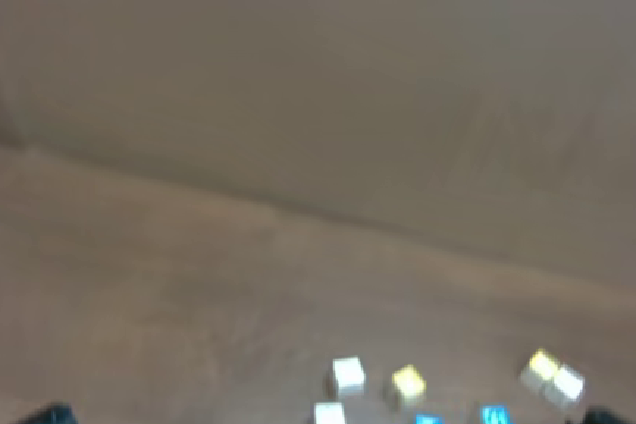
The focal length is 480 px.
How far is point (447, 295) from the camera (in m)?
0.675
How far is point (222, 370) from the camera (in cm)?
53.3
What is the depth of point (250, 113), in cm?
64.6
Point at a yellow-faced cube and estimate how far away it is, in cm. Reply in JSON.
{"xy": [407, 383], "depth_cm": 52.8}
